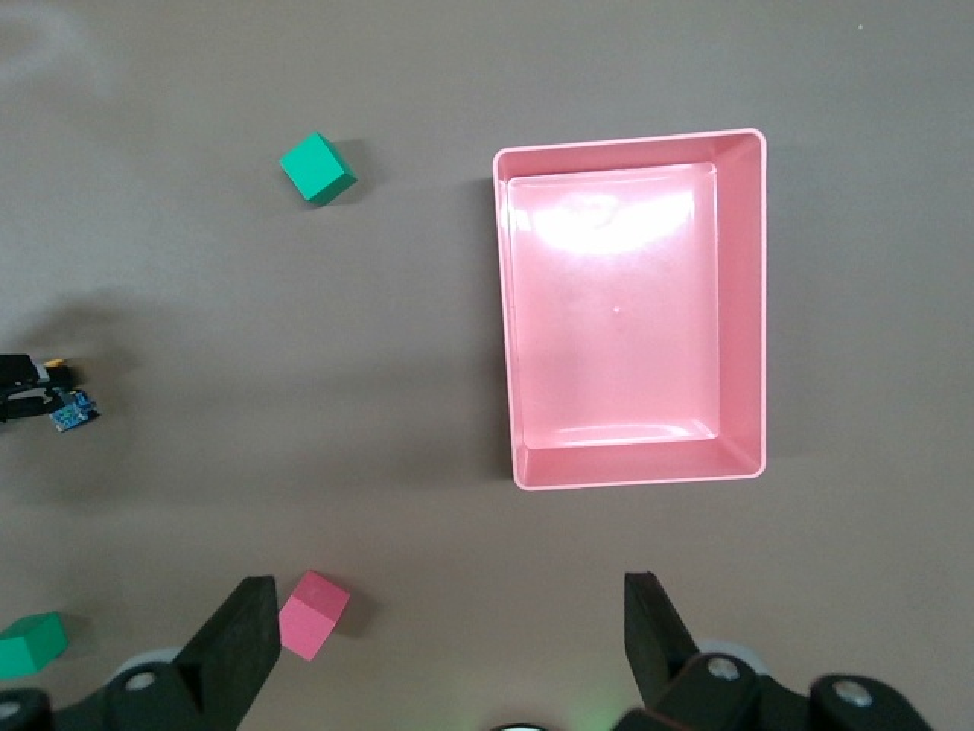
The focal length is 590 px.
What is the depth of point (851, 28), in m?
0.580
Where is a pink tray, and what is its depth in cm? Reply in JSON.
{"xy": [630, 236], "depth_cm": 62.6}
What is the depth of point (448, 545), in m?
0.697
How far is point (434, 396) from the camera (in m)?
0.667
